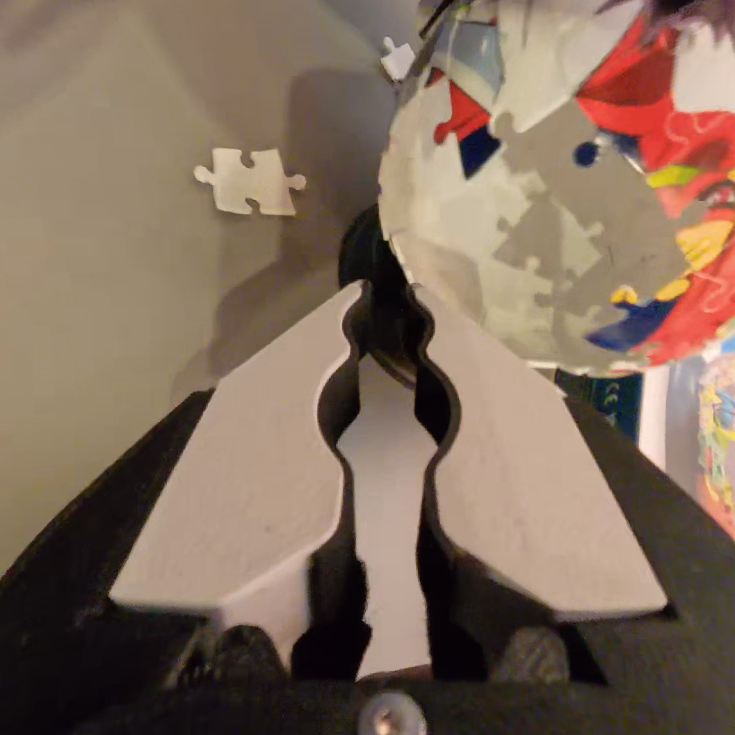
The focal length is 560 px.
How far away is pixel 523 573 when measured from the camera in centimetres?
6.8

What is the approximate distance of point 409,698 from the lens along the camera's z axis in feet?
0.175

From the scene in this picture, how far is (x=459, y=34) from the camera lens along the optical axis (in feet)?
0.420

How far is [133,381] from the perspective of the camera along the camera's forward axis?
16.1cm

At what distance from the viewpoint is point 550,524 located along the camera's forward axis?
2.88 inches

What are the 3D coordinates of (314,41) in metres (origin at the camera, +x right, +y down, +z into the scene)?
(-0.022, -0.145, 0.242)

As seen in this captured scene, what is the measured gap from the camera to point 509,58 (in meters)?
0.118

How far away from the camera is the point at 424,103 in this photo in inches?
5.28

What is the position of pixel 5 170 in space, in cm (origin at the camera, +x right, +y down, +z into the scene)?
(-10.3, -5.7, 16.3)

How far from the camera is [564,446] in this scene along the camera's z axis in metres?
0.085

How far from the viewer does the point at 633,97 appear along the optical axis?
0.107 metres
